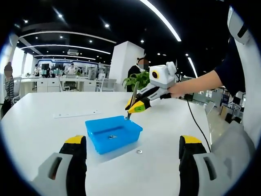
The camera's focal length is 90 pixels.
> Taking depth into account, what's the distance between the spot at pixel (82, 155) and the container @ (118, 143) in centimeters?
My estimate is 17.5 cm.
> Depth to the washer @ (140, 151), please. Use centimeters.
Looks like 23.1 cm.
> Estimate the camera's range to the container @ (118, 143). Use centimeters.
Its depth is about 22.4 cm.
